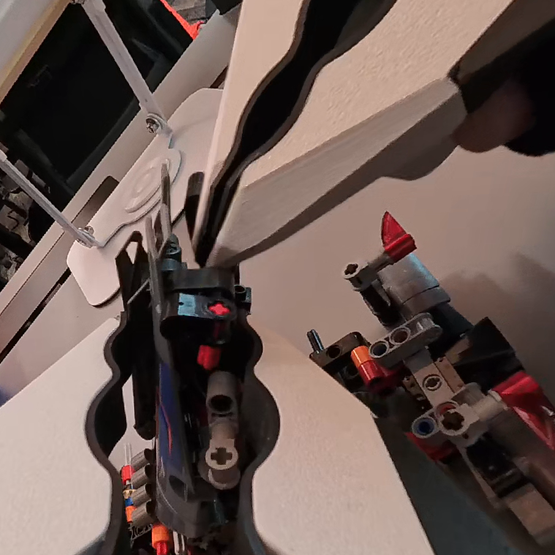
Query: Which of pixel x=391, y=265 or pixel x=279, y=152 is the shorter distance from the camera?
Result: Pixel x=279, y=152.
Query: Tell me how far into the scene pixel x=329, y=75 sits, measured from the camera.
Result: 11.2 cm.
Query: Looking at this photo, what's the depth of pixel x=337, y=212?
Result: 29.6 cm.
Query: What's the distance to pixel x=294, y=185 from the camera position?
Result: 11.6 cm.
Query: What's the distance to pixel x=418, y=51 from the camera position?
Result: 10.5 cm.
